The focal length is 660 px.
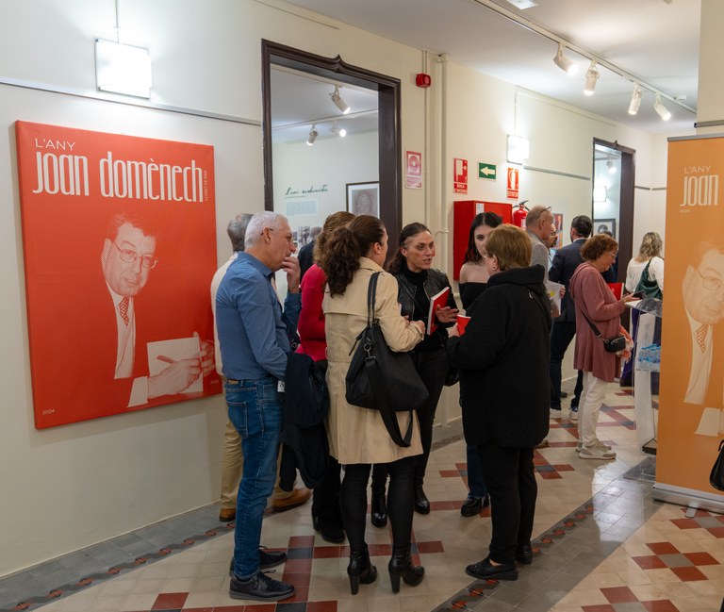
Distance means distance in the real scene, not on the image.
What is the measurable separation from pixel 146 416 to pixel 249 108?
1.85m

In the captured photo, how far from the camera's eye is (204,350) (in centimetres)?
369

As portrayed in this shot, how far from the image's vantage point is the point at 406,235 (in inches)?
130

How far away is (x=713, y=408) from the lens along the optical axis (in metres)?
3.64

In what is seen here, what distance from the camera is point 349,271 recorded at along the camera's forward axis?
8.61 feet

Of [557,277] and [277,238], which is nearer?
[277,238]

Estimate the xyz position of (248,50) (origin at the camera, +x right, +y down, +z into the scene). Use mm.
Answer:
(-667, -1500, 3891)

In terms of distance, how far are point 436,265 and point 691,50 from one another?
2783 millimetres

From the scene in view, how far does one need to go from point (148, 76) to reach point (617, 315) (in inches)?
126

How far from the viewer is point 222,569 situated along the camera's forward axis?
307cm

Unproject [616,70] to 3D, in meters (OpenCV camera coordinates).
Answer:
(2.34, -2.17, 6.11)

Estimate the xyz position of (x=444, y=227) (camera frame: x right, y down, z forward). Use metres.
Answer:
(0.69, -0.65, 5.51)

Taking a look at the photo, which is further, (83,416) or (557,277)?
(557,277)

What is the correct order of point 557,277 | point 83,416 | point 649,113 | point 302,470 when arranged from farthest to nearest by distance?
1. point 649,113
2. point 557,277
3. point 83,416
4. point 302,470

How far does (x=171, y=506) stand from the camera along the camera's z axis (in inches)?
143

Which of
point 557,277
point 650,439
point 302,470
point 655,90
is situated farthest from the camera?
point 655,90

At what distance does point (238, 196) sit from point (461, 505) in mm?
2199

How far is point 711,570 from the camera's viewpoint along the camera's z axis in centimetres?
301

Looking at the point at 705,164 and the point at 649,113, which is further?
the point at 649,113

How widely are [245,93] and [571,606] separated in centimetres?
314

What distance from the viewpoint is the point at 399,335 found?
257cm

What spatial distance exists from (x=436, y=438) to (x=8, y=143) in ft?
11.7

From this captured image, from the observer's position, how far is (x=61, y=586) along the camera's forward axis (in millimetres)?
2918
